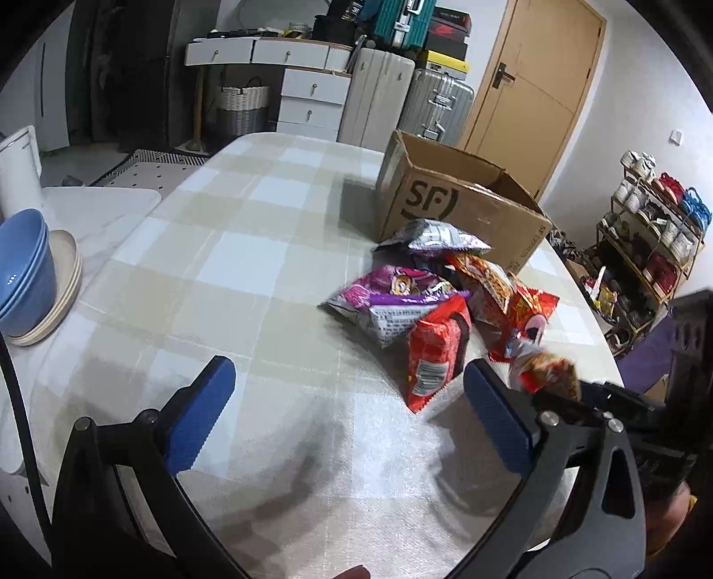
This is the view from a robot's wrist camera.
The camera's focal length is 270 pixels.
> At what distance from the camera does the spot at (130, 159) appear? Round it.
Roughly 59 inches.
> Tell me how far into the scene the spot at (524, 98) sits, measured from the camera. Round it.
The spot at (524, 98) sits about 66 inches away.
> Does the camera see the spot at (372, 190) at a greater distance than the spot at (359, 275)? (Y/N)
Y
> what depth is the spot at (256, 403) at
Round it.
The depth is 7 inches.
> Where along the depth axis is the spot at (295, 391), counting from the camera? Round it.
It's 8 inches away.
> Find out if the spot at (313, 156) is farther than 13 inches from the camera
(Y/N)
Y
